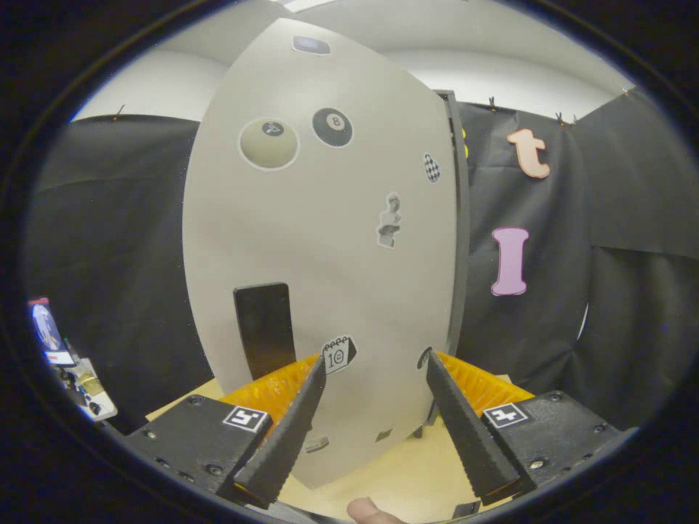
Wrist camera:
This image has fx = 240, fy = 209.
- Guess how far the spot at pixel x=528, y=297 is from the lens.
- About 745 millimeters
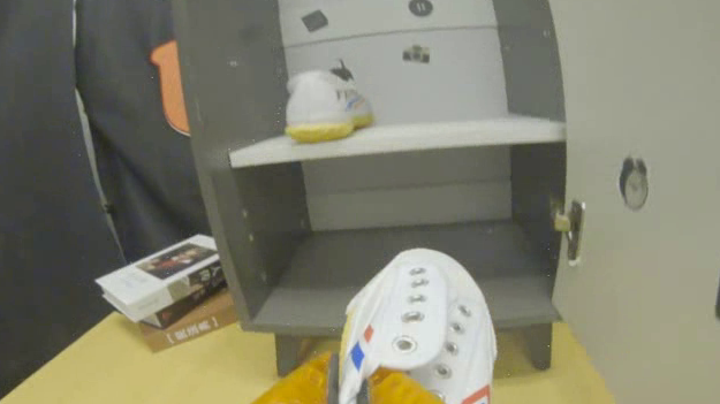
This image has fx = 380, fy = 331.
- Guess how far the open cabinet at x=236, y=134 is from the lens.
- About 395 millimeters
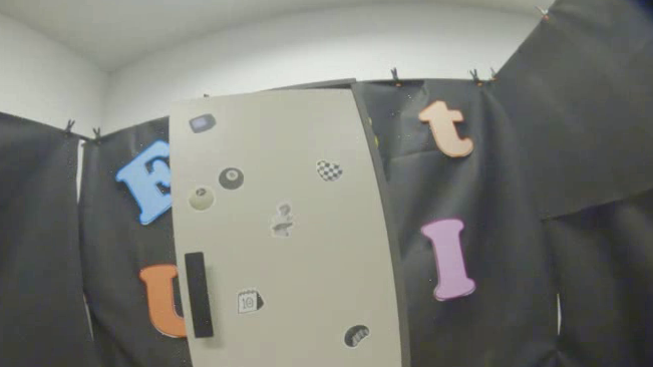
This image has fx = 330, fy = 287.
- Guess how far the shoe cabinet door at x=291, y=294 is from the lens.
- About 424 millimeters
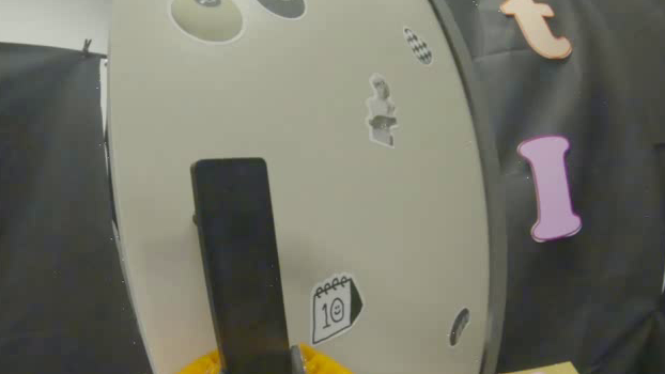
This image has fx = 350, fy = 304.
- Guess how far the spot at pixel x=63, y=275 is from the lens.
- About 882 millimeters
